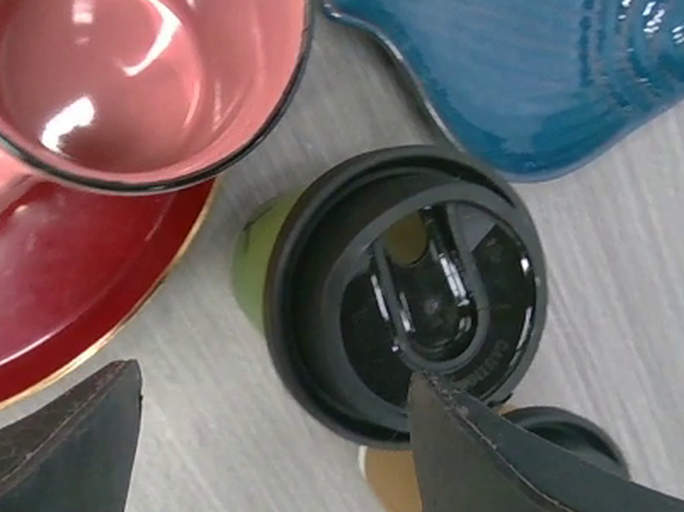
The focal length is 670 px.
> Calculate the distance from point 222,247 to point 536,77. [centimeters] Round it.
About 16 cm
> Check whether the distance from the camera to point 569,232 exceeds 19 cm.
Yes
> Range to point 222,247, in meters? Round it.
About 0.28 m
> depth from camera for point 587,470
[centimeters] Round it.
About 9 cm
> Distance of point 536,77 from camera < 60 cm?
Yes
